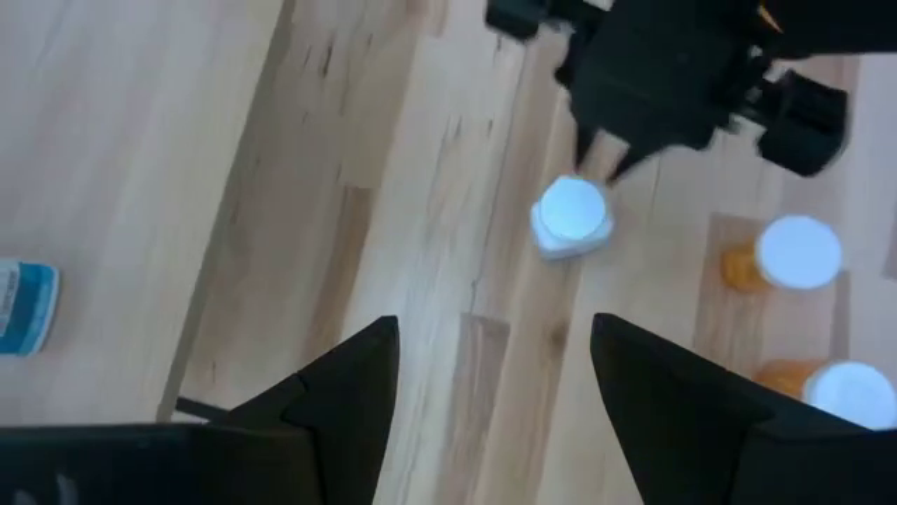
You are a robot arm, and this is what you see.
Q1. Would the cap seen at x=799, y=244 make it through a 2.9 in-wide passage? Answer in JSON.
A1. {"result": true}

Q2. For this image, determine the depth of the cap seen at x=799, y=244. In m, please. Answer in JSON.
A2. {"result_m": 0.271}

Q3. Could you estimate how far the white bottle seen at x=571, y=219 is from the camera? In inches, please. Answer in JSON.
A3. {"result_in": 11.0}

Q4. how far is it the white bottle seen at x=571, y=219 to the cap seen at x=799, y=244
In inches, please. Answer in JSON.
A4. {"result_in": 5.4}

